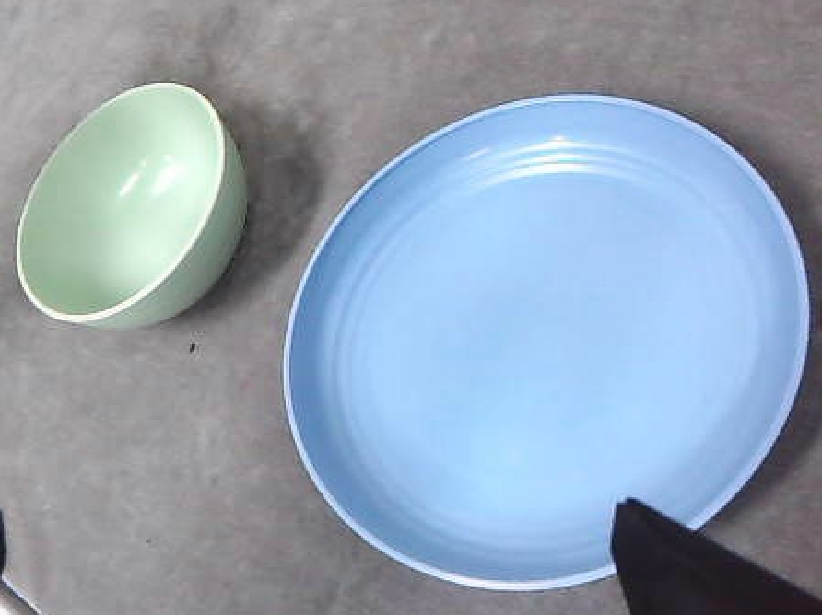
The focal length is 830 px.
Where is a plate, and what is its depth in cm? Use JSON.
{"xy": [550, 337], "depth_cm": 32.9}
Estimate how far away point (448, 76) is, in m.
0.408
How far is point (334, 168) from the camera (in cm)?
42.4
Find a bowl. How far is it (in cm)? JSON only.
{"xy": [131, 203], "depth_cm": 48.6}
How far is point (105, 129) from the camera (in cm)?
47.3
